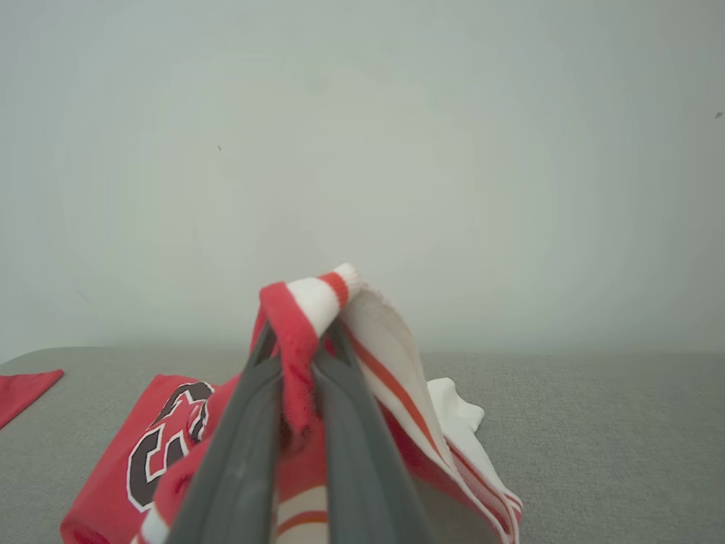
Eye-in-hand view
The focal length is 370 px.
pixel 361,133 distance to camera (mm) ... 394
camera-to-pixel 635,434 distance (mm) ... 292
viewer distance to pixel 559,446 (mm) ... 282
camera depth of pixel 327,242 (mm) ... 452
